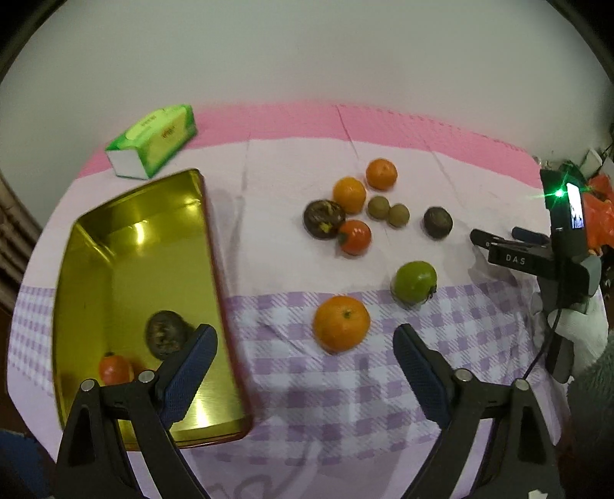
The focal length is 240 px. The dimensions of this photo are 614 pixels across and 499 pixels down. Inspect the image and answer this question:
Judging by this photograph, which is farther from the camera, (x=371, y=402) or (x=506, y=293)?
(x=506, y=293)

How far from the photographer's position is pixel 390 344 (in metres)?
0.17

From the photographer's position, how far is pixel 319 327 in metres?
0.16

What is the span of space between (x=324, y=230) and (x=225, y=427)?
18.6cm

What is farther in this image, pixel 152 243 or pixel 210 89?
pixel 210 89

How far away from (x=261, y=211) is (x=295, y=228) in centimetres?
4.2

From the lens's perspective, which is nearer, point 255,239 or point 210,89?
point 255,239

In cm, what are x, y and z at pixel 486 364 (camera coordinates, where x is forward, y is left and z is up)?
(16.0, -17.2, -9.8)

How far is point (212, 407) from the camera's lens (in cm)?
14.2

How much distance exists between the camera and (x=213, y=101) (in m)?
0.37

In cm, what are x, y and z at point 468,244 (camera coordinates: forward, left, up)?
(23.2, -19.2, 2.0)

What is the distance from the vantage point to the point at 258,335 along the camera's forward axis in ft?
0.57

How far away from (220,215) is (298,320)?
0.456 feet

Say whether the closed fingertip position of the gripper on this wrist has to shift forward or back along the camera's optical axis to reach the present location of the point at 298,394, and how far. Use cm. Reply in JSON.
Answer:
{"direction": "forward", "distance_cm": 2.1}

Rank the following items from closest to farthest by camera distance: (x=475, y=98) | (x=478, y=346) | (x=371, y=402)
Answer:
1. (x=371, y=402)
2. (x=478, y=346)
3. (x=475, y=98)

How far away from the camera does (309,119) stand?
0.36 metres

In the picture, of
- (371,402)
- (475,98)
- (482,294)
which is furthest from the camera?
(475,98)

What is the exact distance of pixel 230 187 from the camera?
261mm

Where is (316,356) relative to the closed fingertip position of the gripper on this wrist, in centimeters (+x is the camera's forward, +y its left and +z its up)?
(3.6, -0.8, -3.6)

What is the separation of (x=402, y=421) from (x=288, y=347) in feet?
0.35

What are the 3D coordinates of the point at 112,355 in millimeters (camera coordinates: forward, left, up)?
(131, 156, -76)

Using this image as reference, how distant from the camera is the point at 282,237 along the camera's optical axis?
0.22 metres

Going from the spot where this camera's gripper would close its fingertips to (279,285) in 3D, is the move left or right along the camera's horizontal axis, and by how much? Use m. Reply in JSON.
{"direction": "left", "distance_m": 0.021}

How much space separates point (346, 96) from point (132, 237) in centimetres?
44.1

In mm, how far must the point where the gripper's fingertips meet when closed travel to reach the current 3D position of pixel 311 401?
68

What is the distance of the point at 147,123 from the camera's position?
25.2 cm

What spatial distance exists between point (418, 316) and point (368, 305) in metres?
0.05
